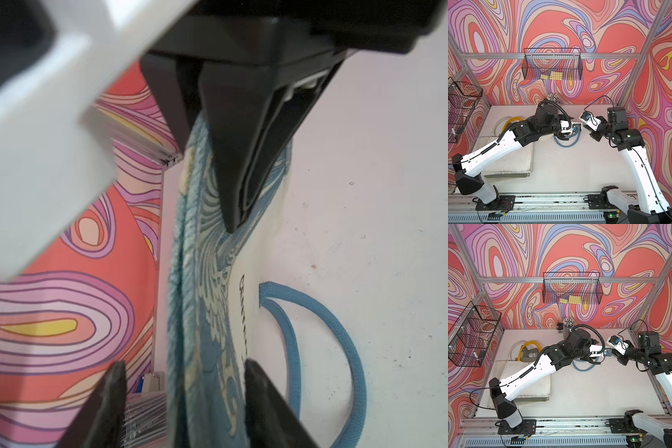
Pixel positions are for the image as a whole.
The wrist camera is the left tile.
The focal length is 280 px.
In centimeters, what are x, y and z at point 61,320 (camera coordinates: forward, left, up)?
(51.4, 32.8, -18.3)

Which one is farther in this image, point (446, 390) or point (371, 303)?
point (371, 303)

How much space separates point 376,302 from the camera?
38.7 centimetres

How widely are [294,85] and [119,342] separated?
637 millimetres

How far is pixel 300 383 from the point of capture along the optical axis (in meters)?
0.414

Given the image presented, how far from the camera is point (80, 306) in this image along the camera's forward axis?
1.797 ft

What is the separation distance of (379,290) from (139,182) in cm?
58.4

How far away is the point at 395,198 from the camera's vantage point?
1.327ft

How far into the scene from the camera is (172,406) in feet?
0.247

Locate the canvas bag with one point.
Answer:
(213, 312)

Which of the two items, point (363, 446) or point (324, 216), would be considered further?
point (324, 216)

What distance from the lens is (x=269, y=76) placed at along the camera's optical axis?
3.06 inches

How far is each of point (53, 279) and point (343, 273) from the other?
1.714ft

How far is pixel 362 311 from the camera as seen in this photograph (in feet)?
1.290

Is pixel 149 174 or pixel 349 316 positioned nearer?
pixel 349 316

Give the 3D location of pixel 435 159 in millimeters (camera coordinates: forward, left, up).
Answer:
(389, -258, 75)

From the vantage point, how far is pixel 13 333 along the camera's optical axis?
0.447 metres
